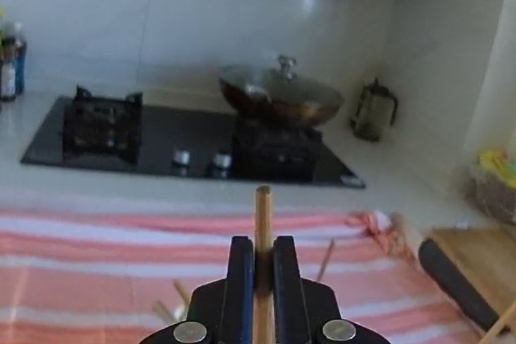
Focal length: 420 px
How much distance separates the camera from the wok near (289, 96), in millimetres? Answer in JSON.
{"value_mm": 925}

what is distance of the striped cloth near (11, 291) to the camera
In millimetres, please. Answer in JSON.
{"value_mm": 484}

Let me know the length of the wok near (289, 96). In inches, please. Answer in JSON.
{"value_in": 11.5}

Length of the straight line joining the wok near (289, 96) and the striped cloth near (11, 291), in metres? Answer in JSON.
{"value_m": 0.681}

